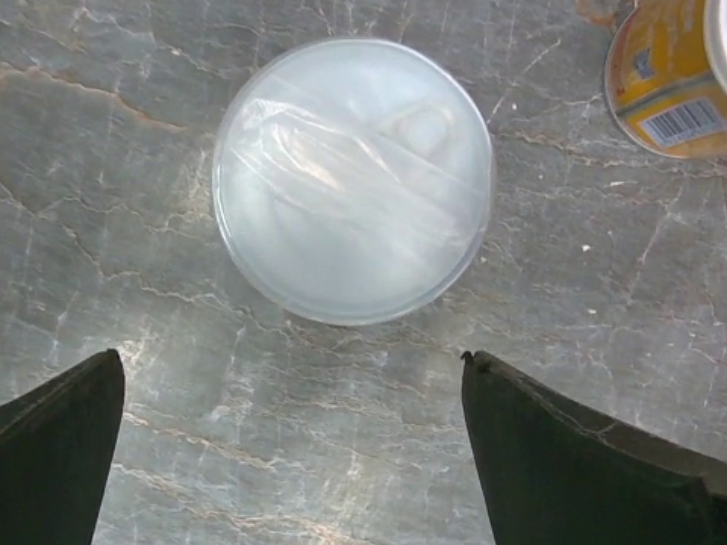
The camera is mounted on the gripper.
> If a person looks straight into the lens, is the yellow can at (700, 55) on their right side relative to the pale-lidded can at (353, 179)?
no
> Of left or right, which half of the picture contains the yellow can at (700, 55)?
right
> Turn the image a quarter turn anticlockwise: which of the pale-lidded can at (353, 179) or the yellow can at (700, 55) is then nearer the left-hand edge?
the yellow can
